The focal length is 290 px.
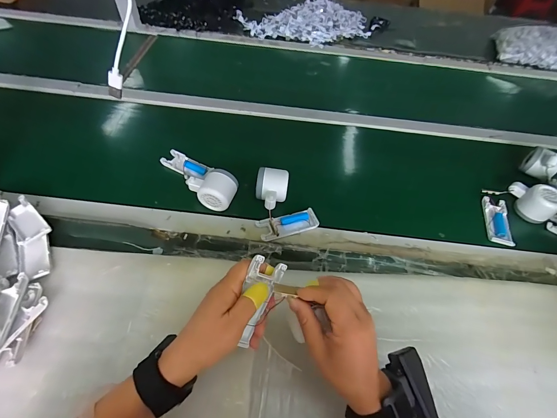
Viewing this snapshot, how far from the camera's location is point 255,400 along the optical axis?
0.36 metres

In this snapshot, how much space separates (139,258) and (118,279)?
0.04m

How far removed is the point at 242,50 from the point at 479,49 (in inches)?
33.51

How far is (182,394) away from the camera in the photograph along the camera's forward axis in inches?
11.06

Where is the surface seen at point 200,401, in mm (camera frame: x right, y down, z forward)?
(-94, 231, 347)

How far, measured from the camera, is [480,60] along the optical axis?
3.018 ft

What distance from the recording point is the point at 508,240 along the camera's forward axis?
0.51m

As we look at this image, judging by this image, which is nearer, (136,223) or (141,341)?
(141,341)

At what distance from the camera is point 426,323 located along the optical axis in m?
0.42

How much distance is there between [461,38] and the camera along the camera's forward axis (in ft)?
3.54

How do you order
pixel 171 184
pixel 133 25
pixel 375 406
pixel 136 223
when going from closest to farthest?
1. pixel 375 406
2. pixel 136 223
3. pixel 171 184
4. pixel 133 25

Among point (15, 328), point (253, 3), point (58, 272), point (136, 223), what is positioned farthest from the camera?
point (253, 3)

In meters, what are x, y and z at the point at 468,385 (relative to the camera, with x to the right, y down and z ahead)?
(0.246, 0.228, 0.374)

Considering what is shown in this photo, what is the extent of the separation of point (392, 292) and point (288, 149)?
371 mm

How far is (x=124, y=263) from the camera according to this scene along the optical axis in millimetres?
427

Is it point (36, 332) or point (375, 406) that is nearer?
point (375, 406)

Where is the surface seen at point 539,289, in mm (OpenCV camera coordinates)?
(419, 129, 464)

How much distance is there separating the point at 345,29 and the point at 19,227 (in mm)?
1009

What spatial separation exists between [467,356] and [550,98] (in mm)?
990

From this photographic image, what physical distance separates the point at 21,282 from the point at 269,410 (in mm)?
369

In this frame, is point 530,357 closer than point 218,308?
No

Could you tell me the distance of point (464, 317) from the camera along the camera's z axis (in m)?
0.42

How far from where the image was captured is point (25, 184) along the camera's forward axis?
0.53m
